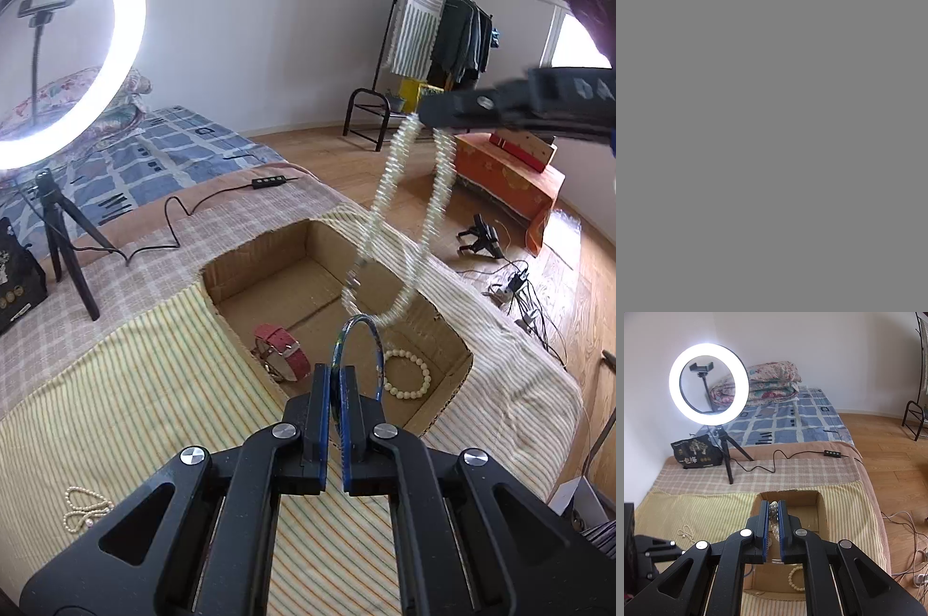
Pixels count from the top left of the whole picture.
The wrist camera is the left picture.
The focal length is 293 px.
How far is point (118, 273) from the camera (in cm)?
33.8
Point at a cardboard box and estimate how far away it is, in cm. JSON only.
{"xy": [256, 270], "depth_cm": 34.4}
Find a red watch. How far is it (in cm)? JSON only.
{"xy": [283, 355], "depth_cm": 24.1}
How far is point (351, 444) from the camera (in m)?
0.075
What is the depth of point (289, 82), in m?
1.467
